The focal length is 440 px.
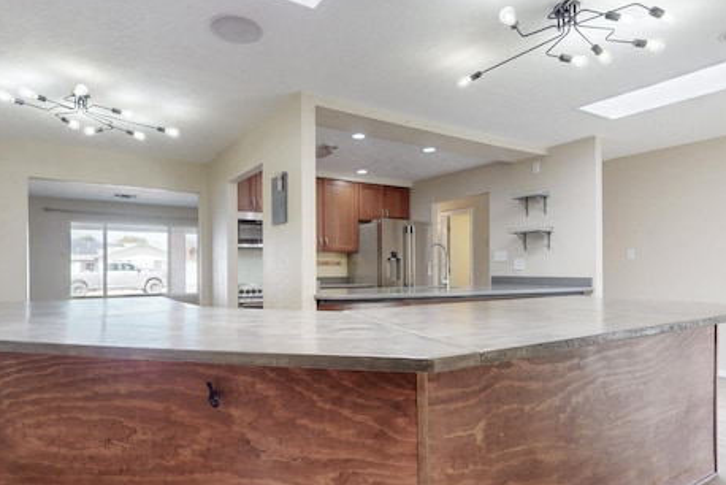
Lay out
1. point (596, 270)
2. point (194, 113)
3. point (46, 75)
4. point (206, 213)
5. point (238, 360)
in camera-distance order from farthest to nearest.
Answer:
point (206, 213) → point (596, 270) → point (194, 113) → point (46, 75) → point (238, 360)

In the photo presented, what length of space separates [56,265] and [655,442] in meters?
7.86

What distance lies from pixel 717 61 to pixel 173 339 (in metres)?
3.43

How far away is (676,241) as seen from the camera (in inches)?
189

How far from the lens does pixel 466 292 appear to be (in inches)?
145

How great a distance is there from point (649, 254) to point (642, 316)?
393 cm

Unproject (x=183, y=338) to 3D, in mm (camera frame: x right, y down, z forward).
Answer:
(-460, 246, 1078)

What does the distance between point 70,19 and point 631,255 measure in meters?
5.50

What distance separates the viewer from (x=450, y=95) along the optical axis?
10.8ft

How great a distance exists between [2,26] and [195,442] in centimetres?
234

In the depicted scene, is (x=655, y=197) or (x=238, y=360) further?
(x=655, y=197)

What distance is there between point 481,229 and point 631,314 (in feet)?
15.2

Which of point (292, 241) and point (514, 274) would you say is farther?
point (514, 274)

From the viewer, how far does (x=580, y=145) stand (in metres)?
4.49

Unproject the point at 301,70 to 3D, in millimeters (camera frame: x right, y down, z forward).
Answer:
(-389, -1060, 2780)

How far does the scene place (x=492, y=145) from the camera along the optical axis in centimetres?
439

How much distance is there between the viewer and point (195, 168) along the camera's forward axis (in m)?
5.06

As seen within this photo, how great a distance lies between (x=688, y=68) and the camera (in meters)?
2.95

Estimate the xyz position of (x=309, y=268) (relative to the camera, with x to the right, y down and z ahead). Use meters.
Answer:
(-0.39, 0.20, 3.13)

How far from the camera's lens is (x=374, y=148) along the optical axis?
15.8 ft

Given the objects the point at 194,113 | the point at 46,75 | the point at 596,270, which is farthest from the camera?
the point at 596,270

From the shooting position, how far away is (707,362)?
2.20 meters

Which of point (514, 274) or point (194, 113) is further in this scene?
point (514, 274)
